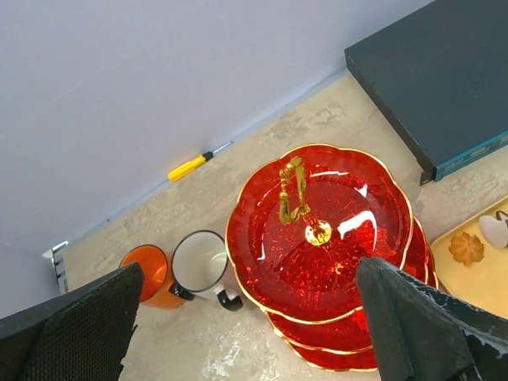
> If a robot cleared objects in order of distance from the camera, nearest first, would the gold handle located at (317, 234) be cleared before the orange mug located at (164, 295)?
yes
> If a curtain were drawn across the photo starting from the right edge, would the orange mug located at (164, 295) be hidden before the centre is?
no
> Which way would a fan aimed from the gold handle at the flower-shaped cookie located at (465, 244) push the air, right or left as seen by the camera?
right
> If this photo were rotated 180 degrees, would the flower-shaped cookie end up left of centre?
yes
> Towing the gold handle and the orange mug located at (164, 295) away from the lens together, is the gold handle the trailing one?
yes
> Splitting the picture with one vertical line so the white mug located at (203, 274) and the gold handle land on different sides, which side gets the white mug located at (203, 274): left or right?
left
